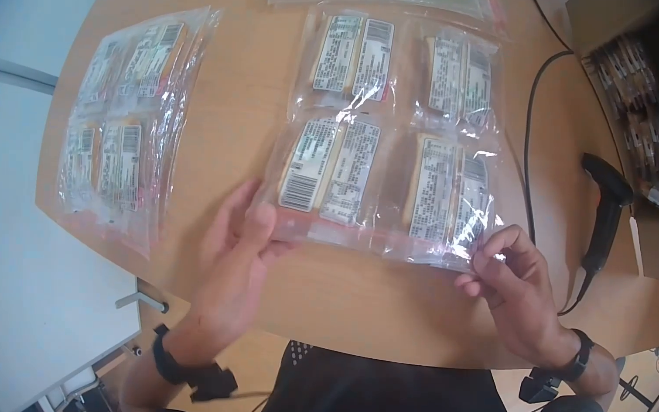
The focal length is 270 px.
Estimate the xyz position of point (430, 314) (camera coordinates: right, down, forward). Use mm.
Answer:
(118, 126, 280)

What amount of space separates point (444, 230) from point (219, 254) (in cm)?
20.8

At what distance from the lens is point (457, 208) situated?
23.3cm

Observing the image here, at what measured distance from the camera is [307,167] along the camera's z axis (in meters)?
0.25

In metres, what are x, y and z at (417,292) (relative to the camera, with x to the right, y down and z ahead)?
(0.100, 0.098, 0.282)

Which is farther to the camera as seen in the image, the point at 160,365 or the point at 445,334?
the point at 445,334

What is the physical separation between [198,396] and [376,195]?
0.988 feet

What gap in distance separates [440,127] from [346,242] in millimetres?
160

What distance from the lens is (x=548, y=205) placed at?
251 millimetres

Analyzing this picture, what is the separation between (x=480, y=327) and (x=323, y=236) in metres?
0.24

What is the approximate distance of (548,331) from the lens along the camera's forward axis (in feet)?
0.54

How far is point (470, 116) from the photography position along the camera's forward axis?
0.837 feet

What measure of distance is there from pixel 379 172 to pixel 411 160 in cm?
3.5

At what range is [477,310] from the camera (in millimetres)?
280

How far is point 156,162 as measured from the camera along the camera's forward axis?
0.878 ft

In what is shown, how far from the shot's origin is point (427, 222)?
23.4cm

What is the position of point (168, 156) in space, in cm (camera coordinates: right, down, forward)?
(-19.8, -6.2, 28.4)

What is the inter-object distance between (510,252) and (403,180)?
13.2cm

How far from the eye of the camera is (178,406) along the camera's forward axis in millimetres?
217
